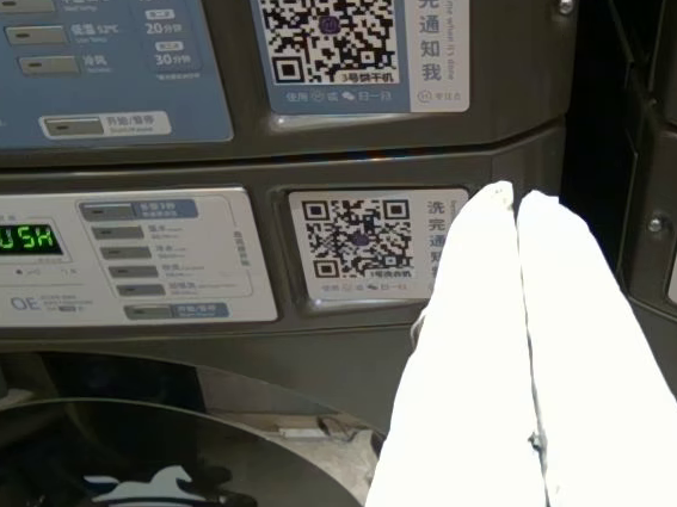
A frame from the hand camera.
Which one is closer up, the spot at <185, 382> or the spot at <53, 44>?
the spot at <53, 44>
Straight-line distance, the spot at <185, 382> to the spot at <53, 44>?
about 11.2 inches
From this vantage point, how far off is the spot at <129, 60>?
about 15.4 inches
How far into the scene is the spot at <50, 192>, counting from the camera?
about 17.9 inches
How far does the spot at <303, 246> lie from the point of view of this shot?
about 18.8 inches
